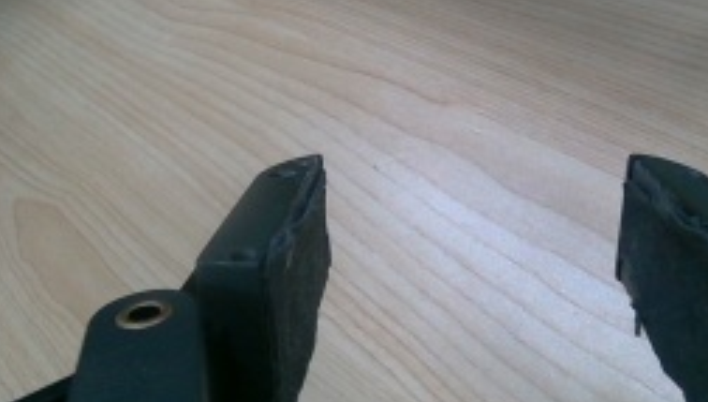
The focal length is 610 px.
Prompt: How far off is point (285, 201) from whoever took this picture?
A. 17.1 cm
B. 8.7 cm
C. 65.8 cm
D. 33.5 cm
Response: B

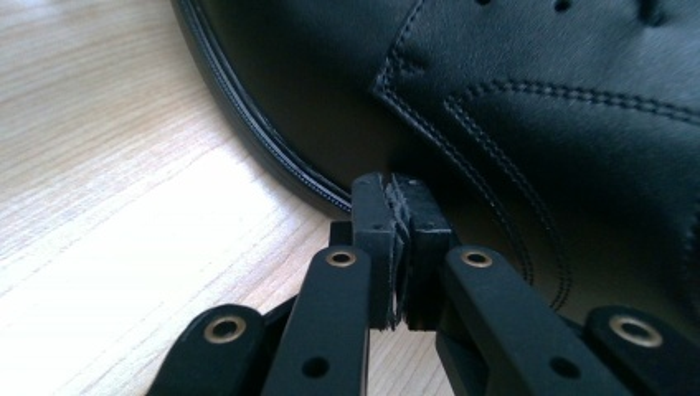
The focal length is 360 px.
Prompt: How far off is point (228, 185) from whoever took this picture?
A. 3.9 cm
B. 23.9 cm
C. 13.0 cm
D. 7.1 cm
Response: C

